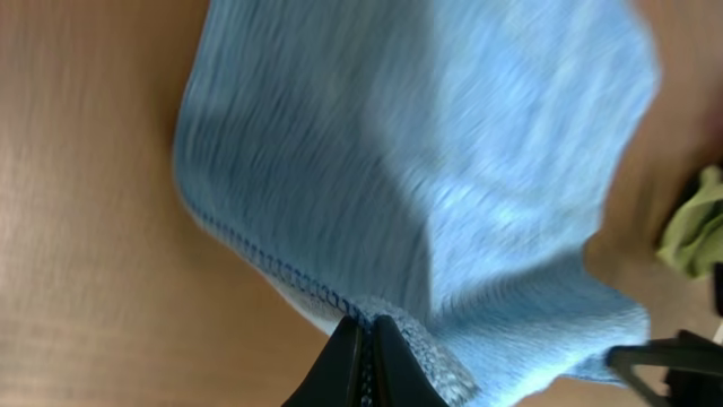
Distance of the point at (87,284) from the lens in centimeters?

Looks like 12.2 cm.

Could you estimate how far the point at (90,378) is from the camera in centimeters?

Looks like 13.2 cm.

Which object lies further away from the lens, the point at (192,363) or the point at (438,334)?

The point at (438,334), by depth.

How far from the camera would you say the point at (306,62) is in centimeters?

The point at (306,62) sits about 14.3 cm away.

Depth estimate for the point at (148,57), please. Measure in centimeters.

I'd say 11.4 cm.

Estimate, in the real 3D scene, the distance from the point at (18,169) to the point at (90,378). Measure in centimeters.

7.8 cm or so.

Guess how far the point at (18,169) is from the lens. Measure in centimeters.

It's roughly 10.5 cm from the lens.

